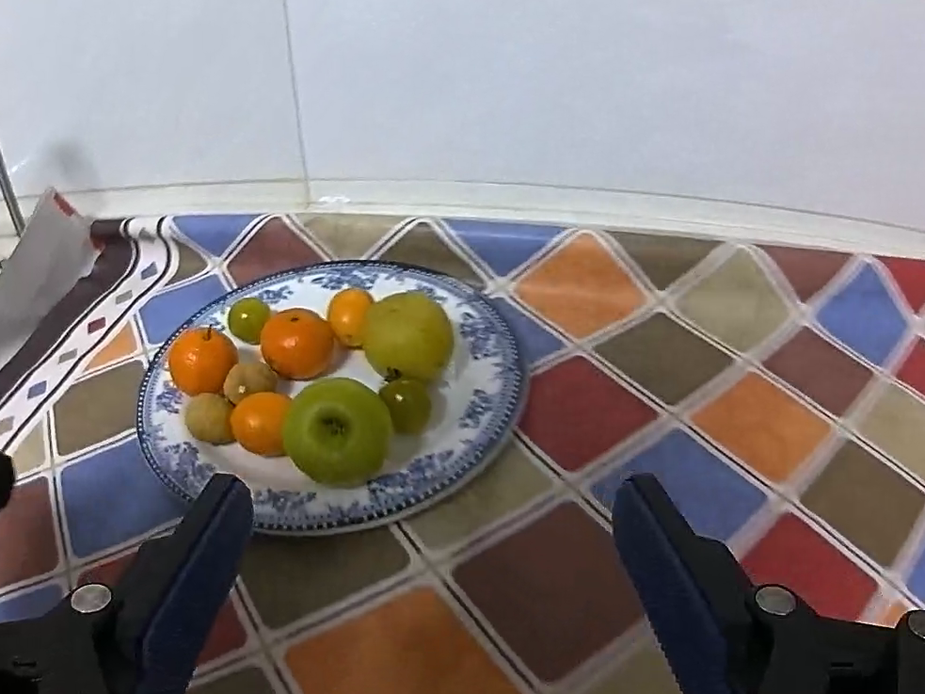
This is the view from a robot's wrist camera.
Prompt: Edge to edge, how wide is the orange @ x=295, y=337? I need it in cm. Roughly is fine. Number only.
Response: 4

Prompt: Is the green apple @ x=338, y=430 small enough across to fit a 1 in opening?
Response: nope

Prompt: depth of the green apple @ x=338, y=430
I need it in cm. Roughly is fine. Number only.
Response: 24

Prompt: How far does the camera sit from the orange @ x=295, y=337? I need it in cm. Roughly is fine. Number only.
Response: 31

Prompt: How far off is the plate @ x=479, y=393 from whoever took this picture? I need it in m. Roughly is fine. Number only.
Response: 0.30

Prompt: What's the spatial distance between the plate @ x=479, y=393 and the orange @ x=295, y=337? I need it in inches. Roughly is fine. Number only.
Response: 4

